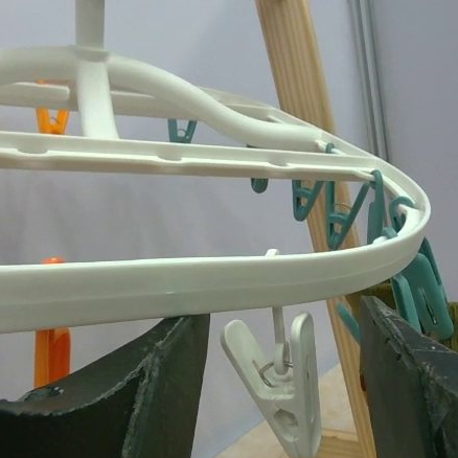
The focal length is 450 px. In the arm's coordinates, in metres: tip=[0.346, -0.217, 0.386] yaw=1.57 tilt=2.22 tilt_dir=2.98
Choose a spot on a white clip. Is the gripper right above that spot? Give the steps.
White clip: at (279, 379)
Where the gripper would land: (299, 389)
Gap right in the picture ≈ -0.006 m
Gap up in the picture ≈ 0.001 m
Picture right, in the arm's axes = (cos(yaw), sin(yaw)) = (cos(1.57), sin(1.57)) = (0.001, 1.000)
Picture up, in the arm's axes = (-sin(yaw), cos(yaw)) = (-1.000, 0.001)
Move = gap right × picture right + gap up × picture up = -0.006 × (0.001, 1.000) + 0.001 × (-1.000, 0.001) = (-0.001, -0.006) m
Target = tip + move = (0.346, -0.217) + (-0.001, -0.006) = (0.345, -0.223) m
Length of the move = √((-0.001)² + (-0.006)²) = 0.006 m
Lined up (within 0.02 m)? 0.006 < 0.02, so yes
